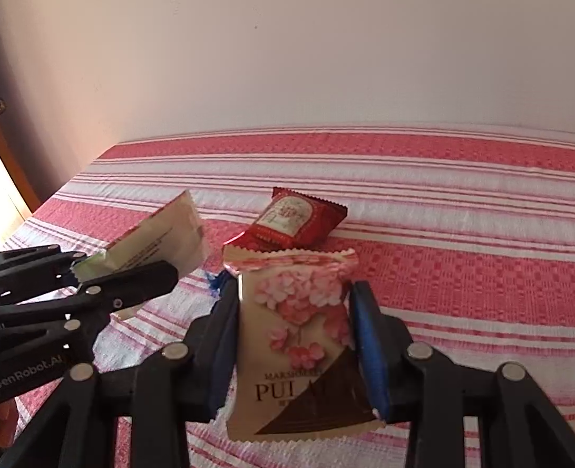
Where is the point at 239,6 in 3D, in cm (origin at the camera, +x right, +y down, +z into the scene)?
(-5.7, -25.3, 29.6)

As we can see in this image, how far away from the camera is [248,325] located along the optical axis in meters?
0.10

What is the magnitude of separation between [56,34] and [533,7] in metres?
0.72

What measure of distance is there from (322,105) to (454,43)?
169 millimetres

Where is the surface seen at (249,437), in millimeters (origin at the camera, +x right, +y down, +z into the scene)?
(-12, 63, 86)

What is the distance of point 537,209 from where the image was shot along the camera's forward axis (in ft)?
0.64

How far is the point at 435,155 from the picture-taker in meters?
0.28

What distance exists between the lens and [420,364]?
7.3 cm

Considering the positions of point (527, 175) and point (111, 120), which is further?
point (111, 120)

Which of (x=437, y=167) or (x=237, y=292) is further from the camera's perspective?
(x=437, y=167)

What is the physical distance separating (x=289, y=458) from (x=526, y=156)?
1.023 ft

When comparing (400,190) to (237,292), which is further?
(400,190)

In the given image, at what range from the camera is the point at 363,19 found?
266 millimetres

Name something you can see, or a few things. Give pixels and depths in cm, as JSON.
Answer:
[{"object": "red foil snack packet", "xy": [300, 220], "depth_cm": 20.2}]

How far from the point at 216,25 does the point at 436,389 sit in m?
0.40

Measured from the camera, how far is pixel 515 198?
208mm

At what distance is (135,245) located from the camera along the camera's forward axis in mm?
166

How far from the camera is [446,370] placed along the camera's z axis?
6.9cm
